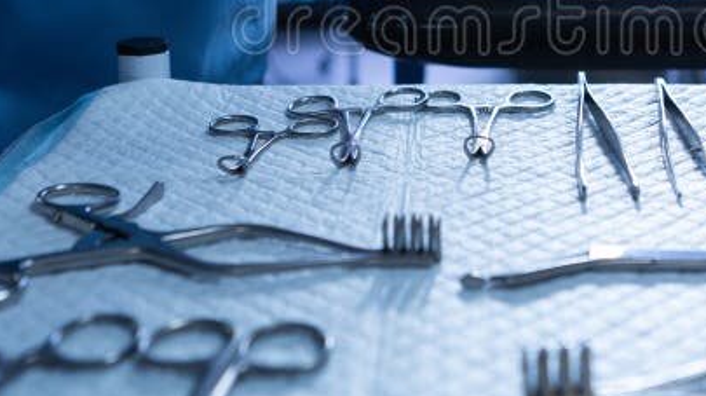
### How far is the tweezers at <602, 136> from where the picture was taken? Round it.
Approx. 0.72 m.

